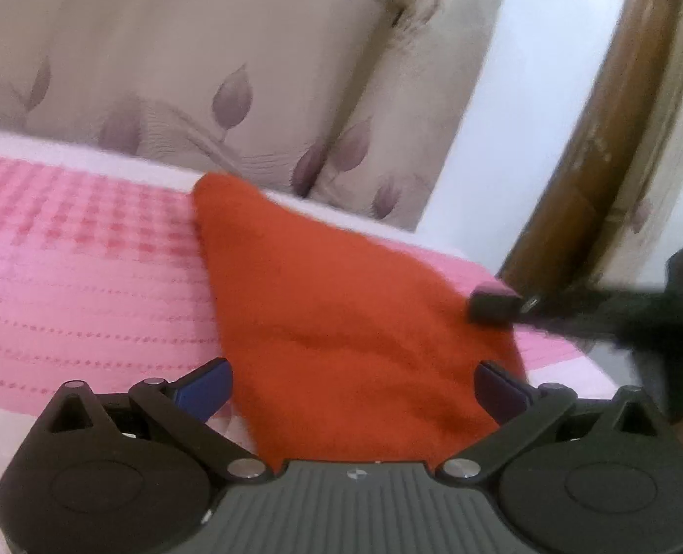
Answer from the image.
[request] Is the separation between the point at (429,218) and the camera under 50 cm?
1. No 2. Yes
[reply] 1.
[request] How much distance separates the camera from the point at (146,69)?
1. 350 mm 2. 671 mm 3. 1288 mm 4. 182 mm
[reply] 1.
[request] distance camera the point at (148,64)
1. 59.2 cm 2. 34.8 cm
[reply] 2.
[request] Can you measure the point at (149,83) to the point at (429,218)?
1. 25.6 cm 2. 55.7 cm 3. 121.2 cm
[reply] 2.
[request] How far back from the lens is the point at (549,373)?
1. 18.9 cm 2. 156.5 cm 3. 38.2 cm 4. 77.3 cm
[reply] 3.
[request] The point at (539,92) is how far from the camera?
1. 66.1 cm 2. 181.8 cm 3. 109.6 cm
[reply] 1.
